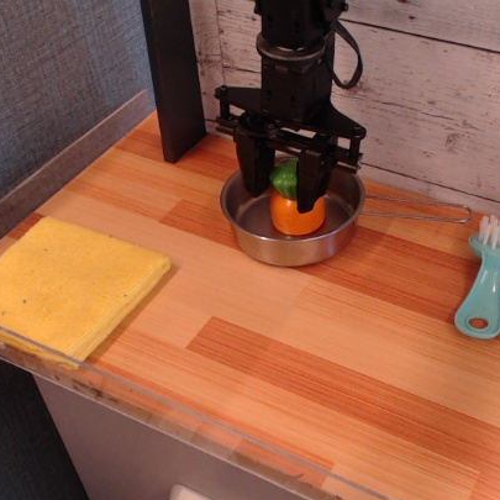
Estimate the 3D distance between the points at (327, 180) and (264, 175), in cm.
4.4
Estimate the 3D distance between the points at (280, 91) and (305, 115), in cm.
2.1
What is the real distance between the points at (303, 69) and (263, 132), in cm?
6.1
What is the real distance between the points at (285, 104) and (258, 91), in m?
0.037
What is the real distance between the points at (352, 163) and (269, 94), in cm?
6.5
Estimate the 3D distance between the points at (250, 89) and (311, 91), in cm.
4.9
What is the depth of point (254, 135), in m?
0.472
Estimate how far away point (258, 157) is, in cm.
48.7
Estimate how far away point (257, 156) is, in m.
0.485
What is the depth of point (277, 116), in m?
0.455
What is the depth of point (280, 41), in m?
0.420
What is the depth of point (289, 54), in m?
0.419
